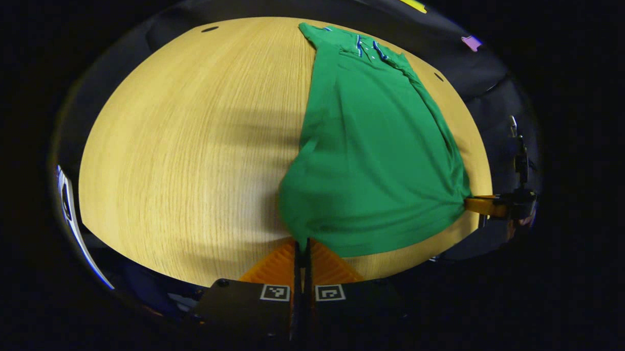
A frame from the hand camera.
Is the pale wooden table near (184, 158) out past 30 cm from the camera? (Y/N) N.
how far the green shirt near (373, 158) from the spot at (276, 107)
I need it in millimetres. Around 139 mm.
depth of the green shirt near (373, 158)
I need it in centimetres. Around 19.3 cm.
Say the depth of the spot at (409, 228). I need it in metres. Around 0.188 m.
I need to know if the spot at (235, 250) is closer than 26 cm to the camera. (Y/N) Y.
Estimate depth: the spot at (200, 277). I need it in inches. Around 4.6 in.
